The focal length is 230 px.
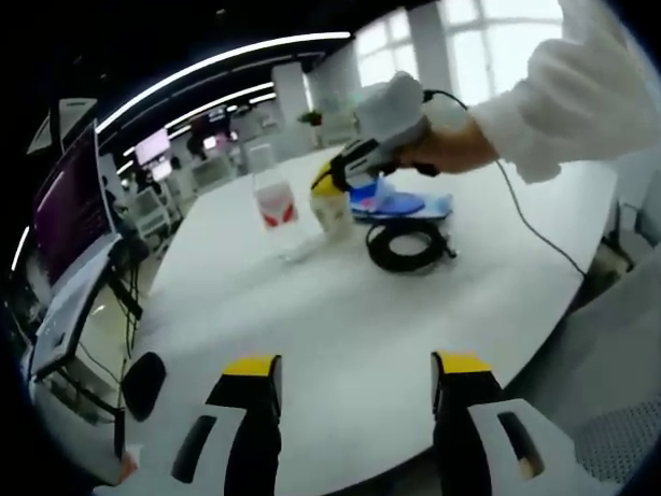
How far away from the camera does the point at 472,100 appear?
189.8 cm

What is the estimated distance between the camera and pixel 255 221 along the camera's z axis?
525 mm

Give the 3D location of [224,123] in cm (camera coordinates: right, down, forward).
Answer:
(-158.7, -182.9, 272.9)

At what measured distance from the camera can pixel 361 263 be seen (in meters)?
0.31

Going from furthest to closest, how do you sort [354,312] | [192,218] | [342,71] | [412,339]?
[342,71] > [192,218] > [354,312] > [412,339]

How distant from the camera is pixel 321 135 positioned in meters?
3.02

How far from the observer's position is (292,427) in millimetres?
150

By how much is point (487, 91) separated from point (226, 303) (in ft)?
9.72

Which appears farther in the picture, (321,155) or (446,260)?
(321,155)

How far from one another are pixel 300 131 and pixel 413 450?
338.2 cm

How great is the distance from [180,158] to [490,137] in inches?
236.35

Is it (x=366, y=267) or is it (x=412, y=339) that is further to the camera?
(x=366, y=267)

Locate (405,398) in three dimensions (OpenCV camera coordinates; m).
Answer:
(0.060, 0.125, 0.153)

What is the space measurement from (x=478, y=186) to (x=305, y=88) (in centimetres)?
578.1

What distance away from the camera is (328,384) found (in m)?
0.18

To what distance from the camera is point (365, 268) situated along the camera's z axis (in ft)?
0.99

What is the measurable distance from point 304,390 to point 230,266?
0.27 metres

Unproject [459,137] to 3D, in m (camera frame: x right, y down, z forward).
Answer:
(0.141, -0.127, 0.205)

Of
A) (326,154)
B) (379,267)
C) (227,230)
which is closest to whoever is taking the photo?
(379,267)

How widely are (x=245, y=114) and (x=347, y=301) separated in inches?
110.44

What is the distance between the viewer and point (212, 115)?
2596 mm

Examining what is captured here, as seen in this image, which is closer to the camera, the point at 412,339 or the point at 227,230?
the point at 412,339

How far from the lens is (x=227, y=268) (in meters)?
0.38
